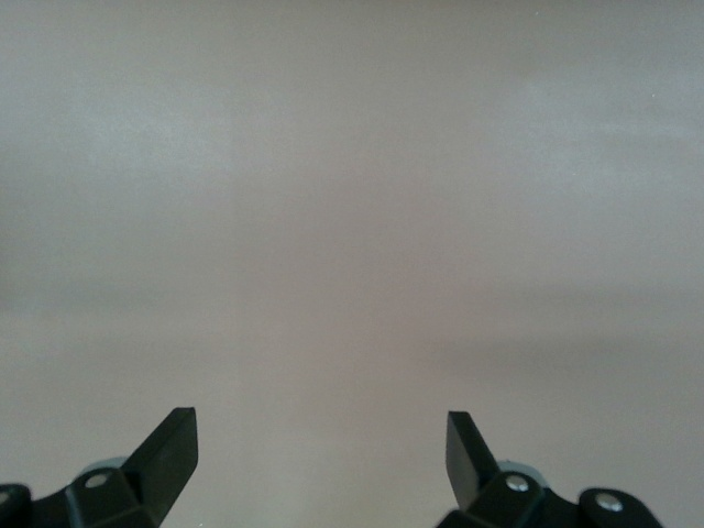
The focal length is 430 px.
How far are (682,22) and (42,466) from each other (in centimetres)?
100.0

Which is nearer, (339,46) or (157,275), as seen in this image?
(339,46)

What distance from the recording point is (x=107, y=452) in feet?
1.92

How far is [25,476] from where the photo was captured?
591mm

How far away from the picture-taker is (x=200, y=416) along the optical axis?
22.72 inches

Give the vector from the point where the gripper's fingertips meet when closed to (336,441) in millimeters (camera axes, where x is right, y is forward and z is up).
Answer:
(-15, 413, -179)

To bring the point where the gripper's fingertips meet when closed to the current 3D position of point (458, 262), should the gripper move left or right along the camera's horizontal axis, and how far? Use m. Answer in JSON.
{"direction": "right", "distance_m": 0.142}

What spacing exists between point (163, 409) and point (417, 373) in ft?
1.14

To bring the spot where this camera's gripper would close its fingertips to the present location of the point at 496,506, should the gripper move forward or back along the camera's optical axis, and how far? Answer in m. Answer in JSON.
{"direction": "back", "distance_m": 0.068}

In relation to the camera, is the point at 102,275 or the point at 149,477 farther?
the point at 102,275

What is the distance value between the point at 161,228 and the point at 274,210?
0.15 meters

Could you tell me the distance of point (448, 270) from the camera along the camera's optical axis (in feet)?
1.78

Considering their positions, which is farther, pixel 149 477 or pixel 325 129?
pixel 325 129

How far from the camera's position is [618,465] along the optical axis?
570mm

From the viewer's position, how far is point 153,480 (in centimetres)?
11.7

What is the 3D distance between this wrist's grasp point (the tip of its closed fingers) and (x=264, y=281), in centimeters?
40.2

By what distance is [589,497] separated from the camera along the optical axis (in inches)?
3.86

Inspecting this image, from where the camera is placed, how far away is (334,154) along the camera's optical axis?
1.724ft

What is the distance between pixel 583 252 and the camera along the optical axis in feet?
1.75

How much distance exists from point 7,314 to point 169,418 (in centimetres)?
58.8

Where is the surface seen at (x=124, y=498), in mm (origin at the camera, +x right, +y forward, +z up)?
(-56, 103, -57)

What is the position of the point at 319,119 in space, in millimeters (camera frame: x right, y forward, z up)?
(-43, 520, 179)

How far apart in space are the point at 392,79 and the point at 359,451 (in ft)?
1.59

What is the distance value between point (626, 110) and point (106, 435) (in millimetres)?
797

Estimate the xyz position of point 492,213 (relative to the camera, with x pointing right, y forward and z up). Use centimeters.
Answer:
(17.1, 53.0, 6.5)

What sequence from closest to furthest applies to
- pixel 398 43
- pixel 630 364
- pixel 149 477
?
pixel 149 477 < pixel 398 43 < pixel 630 364

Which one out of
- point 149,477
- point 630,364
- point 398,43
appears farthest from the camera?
point 630,364
